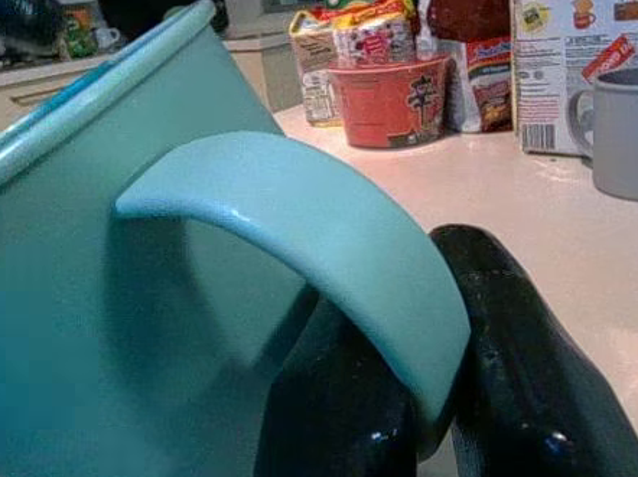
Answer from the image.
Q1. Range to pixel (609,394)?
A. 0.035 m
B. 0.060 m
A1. B

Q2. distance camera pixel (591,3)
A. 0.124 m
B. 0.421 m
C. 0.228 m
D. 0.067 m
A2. B

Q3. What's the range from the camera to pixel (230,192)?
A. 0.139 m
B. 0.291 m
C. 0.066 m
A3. C

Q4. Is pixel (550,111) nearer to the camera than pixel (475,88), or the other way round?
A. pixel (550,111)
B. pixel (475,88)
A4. A

